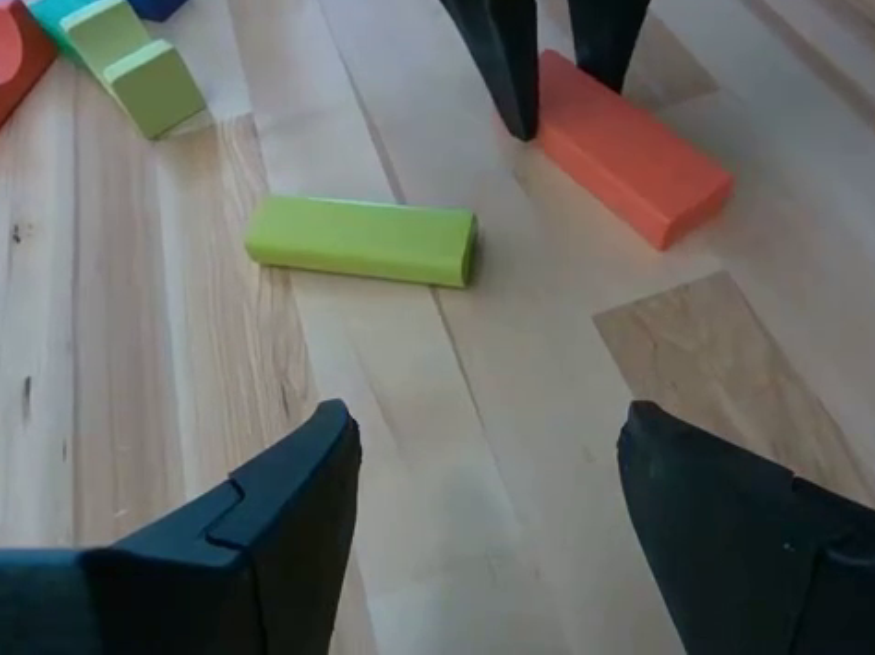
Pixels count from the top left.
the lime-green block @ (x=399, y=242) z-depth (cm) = 19.2
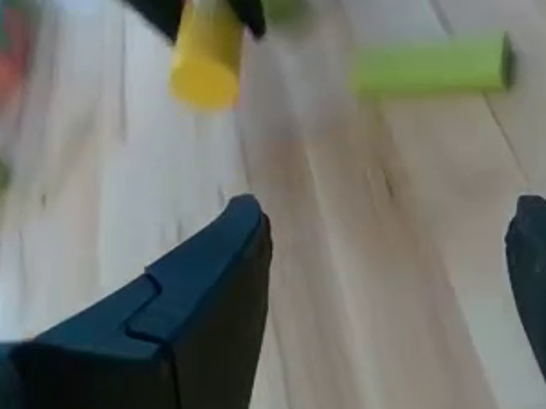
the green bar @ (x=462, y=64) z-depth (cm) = 26.2
